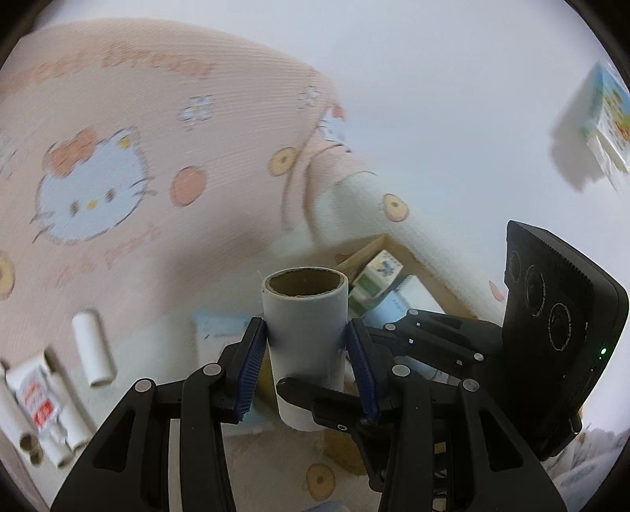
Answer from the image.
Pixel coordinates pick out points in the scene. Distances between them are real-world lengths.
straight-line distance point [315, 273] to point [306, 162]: 15.7 in
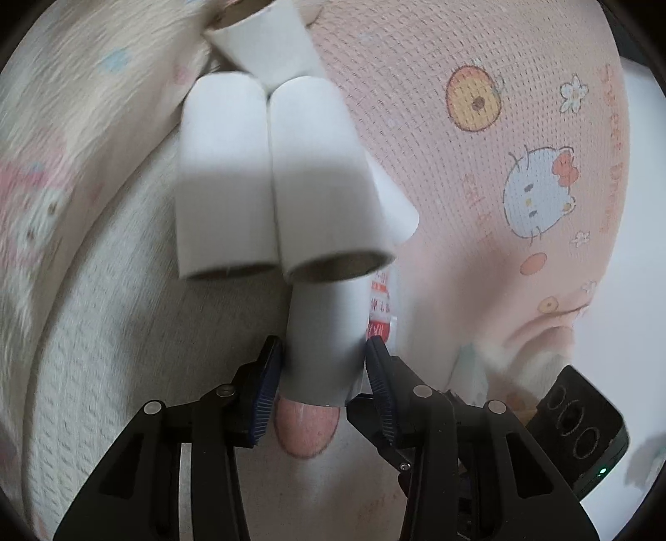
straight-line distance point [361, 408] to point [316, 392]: 1.0 in
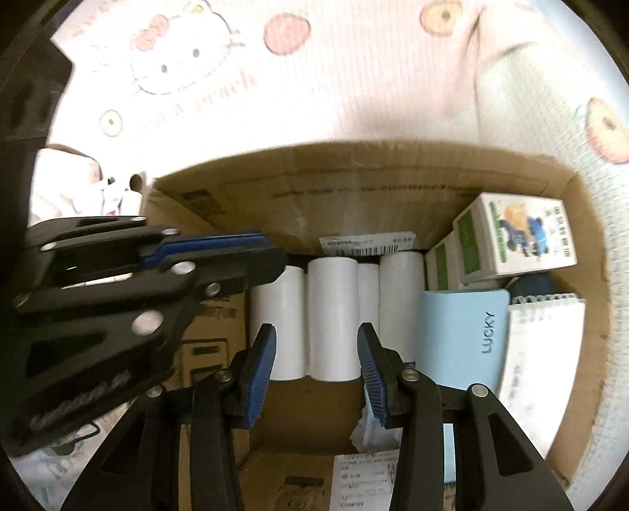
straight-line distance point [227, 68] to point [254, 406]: 15.3 in
